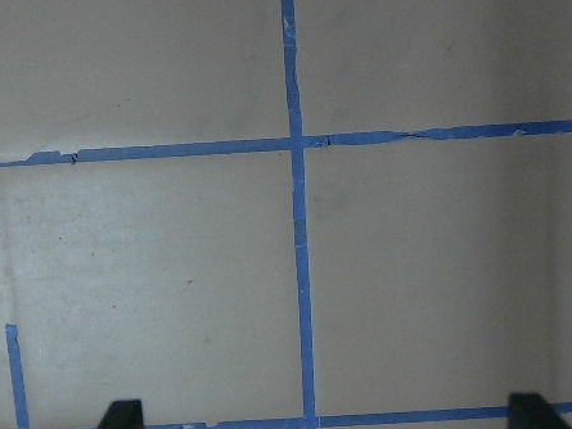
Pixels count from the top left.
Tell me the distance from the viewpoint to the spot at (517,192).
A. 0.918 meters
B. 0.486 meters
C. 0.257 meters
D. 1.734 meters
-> B.
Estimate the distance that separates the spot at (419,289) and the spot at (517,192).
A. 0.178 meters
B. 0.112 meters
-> B.
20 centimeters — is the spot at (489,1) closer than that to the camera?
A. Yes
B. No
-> B.
